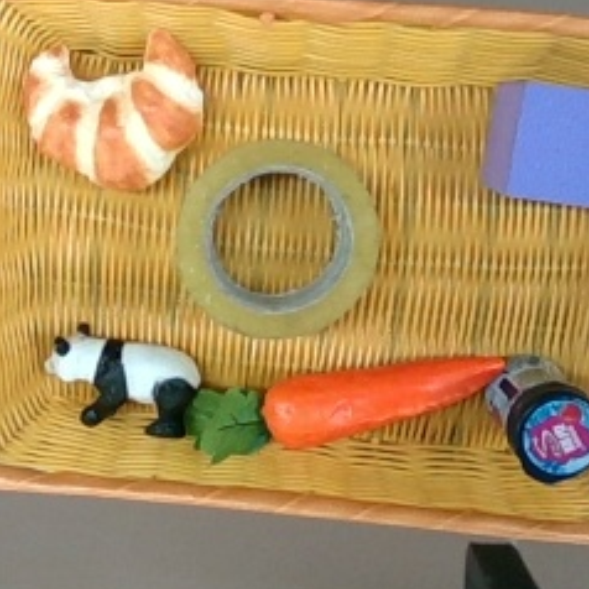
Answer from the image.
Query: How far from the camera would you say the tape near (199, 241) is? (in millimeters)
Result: 530 mm.
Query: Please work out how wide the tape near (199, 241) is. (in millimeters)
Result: 112 mm.
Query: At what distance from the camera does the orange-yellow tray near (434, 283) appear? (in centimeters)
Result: 57.6 cm.
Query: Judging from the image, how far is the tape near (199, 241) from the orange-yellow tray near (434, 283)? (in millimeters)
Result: 149 mm.
